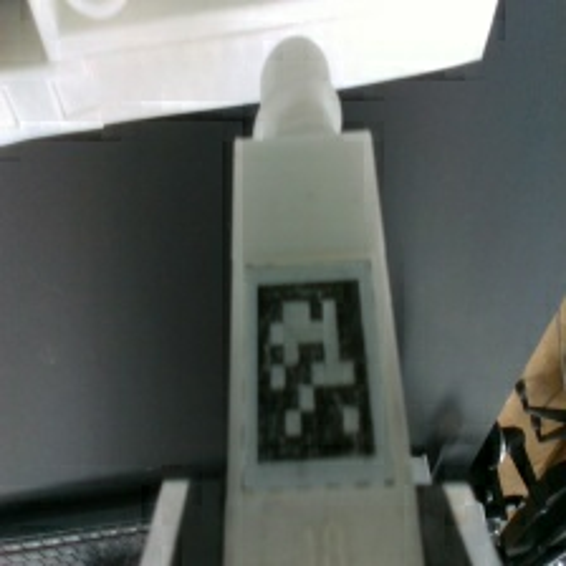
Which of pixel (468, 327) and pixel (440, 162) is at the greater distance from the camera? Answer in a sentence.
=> When pixel (468, 327) and pixel (440, 162) are compared by camera distance, the farther is pixel (468, 327).
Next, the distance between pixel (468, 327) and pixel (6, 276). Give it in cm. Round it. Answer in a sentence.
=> Pixel (468, 327) and pixel (6, 276) are 36 cm apart.
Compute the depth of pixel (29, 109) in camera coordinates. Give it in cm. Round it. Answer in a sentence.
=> The distance between the camera and pixel (29, 109) comes out to 17 cm.
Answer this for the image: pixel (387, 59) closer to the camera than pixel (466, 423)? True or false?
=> true
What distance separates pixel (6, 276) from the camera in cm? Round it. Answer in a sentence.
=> The range from the camera to pixel (6, 276) is 26 cm.
